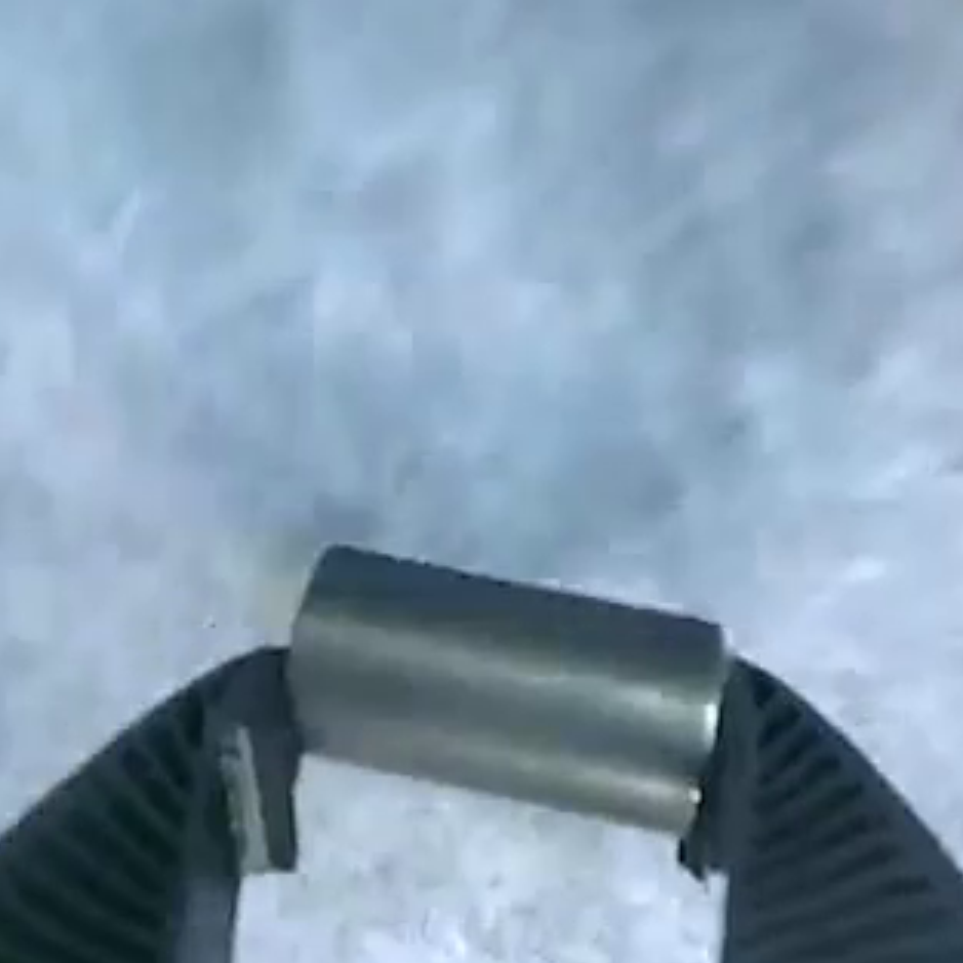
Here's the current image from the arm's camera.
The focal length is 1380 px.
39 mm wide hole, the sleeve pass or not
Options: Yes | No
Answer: Yes
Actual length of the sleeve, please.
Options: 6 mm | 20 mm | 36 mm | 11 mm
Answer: 36 mm
